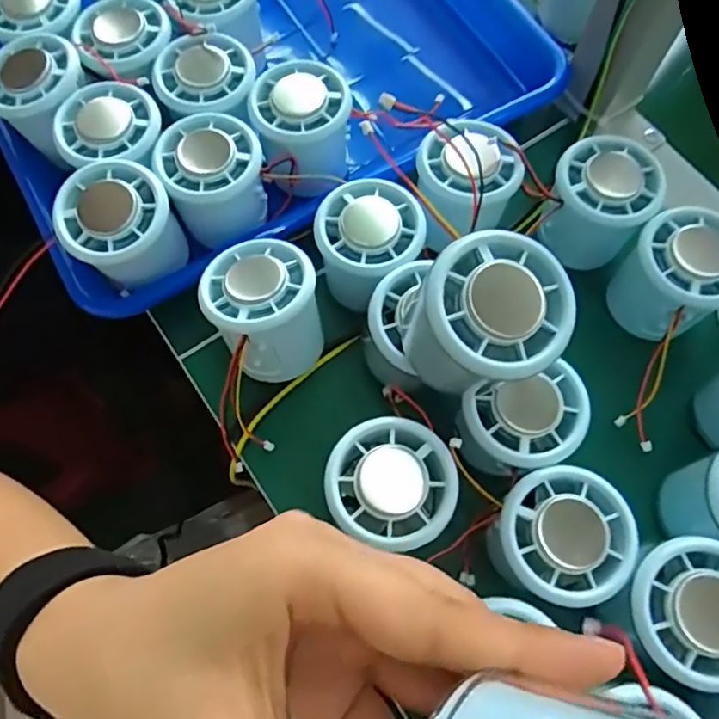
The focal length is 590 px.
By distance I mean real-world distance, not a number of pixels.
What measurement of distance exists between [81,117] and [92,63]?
0.044m

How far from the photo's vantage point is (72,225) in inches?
11.89

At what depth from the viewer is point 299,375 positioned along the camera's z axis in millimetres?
320

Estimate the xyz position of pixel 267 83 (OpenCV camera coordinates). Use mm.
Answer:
(-51, -154, 328)

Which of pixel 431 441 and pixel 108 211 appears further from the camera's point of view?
pixel 108 211

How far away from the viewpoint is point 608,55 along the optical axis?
340 millimetres

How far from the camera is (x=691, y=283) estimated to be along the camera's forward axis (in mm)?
294

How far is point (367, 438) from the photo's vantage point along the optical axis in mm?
264

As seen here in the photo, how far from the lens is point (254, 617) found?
0.143 m

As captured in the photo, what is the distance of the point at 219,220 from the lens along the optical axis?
1.091ft

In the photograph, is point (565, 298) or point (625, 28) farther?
point (625, 28)

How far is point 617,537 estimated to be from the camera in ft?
0.828

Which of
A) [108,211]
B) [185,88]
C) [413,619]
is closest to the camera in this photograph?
[413,619]

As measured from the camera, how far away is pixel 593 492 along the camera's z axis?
26.0cm

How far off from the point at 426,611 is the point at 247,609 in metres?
0.043

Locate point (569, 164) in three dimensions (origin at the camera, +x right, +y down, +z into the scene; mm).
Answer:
(113, -105, 318)

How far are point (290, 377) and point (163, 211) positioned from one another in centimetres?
10.7

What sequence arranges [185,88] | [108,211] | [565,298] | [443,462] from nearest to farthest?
[565,298], [443,462], [108,211], [185,88]

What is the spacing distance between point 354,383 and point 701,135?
0.355 meters

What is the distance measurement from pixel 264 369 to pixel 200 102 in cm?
15.4

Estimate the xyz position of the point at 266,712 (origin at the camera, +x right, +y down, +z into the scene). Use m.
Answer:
(-0.022, 0.082, 0.137)

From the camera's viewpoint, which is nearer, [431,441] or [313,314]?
[431,441]

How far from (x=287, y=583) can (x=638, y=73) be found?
0.358 m
